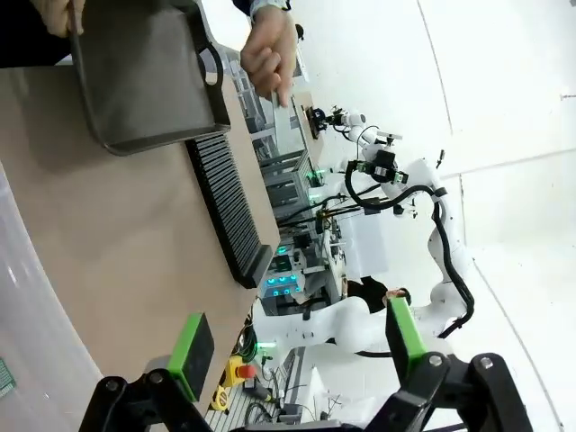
which of the spot at x=529, y=247 and the spot at x=319, y=313 does the camera see from farther away The spot at x=529, y=247
Tell me how far it is between the spot at x=526, y=40 and the spot at x=529, y=247. 3.06 m
In this picture, how far from the camera is the spot at x=154, y=248? 0.48 m
The spot at x=457, y=124: less than 3 m from camera? (yes/no) No
Estimate depth: the spot at x=526, y=40. 3.16 m
Between the spot at x=154, y=248 and the spot at x=373, y=103, how far is it? 4.09 m
How far does the camera sit from the spot at x=418, y=148? 4.14 m
